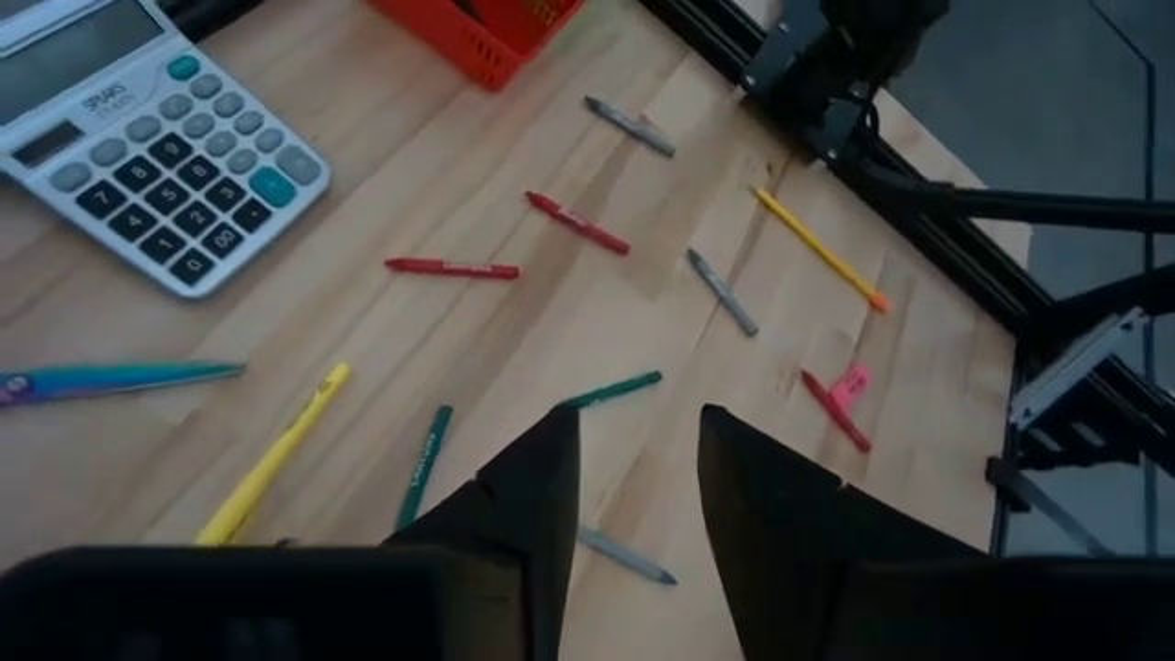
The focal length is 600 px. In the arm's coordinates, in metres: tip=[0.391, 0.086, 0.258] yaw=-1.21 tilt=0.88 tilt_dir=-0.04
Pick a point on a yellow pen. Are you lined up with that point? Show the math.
Yellow pen: pixel (230, 516)
Spot straight below the gripper: (412, 557)
Gap right in the image ≈ -0.092 m
Gap up in the image ≈ 0.014 m
Image right, in the arm's axes = (cos(yaw), sin(yaw)) = (cos(-1.21), sin(-1.21)) = (0.353, -0.936)
Image up, in the arm's axes = (-sin(yaw), cos(yaw)) = (0.936, 0.353)
Move = gap right × image right + gap up × image up = -0.092 × (0.353, -0.936) + 0.014 × (0.936, 0.353) = (-0.019, 0.091) m
Goal = tip + move = (0.391, 0.086) + (-0.019, 0.091) = (0.372, 0.177) m
Length of the move = √((-0.019)² + 0.091²) = 0.093 m
Lined up (within 0.02 m)? 0.093 ≥ 0.02, so no
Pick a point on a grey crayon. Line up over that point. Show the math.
Grey crayon: pixel (720, 287)
Spot straight below the gripper: (412, 557)
Gap right in the image ≈ 0.217 m
Gap up in the image ≈ 0.212 m
Image right, in the arm's axes = (cos(yaw), sin(yaw)) = (cos(-1.21), sin(-1.21)) = (0.353, -0.936)
Image up, in the arm's axes = (-sin(yaw), cos(yaw)) = (0.936, 0.353)
Move = gap right × image right + gap up × image up = 0.217 × (0.353, -0.936) + 0.212 × (0.936, 0.353) = (0.275, -0.128) m
Goal = tip + move = (0.391, 0.086) + (0.275, -0.128) = (0.666, -0.042) m
Length of the move = √(0.275² + (-0.128)²) = 0.303 m
Already lined up (within 0.02 m)? 0.303 ≥ 0.02, so no
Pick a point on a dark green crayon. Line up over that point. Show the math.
Dark green crayon: pixel (614, 392)
Spot straight below the gripper: (412, 557)
Gap right in the image ≈ 0.122 m
Gap up in the image ≈ 0.111 m
Image right, in the arm's axes = (cos(yaw), sin(yaw)) = (cos(-1.21), sin(-1.21)) = (0.353, -0.936)
Image up, in the arm's axes = (-sin(yaw), cos(yaw)) = (0.936, 0.353)
Move = gap right × image right + gap up × image up = 0.122 × (0.353, -0.936) + 0.111 × (0.936, 0.353) = (0.147, -0.075) m
Goal = tip + move = (0.391, 0.086) + (0.147, -0.075) = (0.538, 0.011) m
Length of the move = √(0.147² + (-0.075)²) = 0.165 m
Already lined up (within 0.02 m)? 0.165 ≥ 0.02, so no
